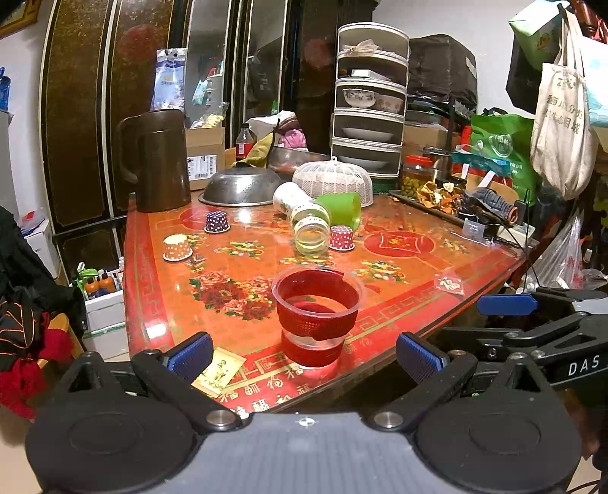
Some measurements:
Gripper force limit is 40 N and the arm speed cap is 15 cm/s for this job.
The spot at 315,127 or the spot at 225,86: which one is farther away from the camera?
Answer:
The spot at 315,127.
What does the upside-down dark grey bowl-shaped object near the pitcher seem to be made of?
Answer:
It seems to be made of metal.
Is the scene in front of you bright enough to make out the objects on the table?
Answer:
Yes, the table is well lit and the objects on it are easy to make out.
Which is the more distant of the spot at 122,203 and the spot at 466,315?
Answer:
The spot at 122,203.
The spot at 236,39 or the spot at 336,204, which one's closer?
Answer:
The spot at 336,204.
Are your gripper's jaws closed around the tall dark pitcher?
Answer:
No, the pitcher is standing at the back left of the table, away from the jaws.
Tell me which of the spot at 213,173 and the green cup at 339,209 is more distant from the lens.
Answer:
The spot at 213,173.
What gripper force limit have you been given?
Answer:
40 N
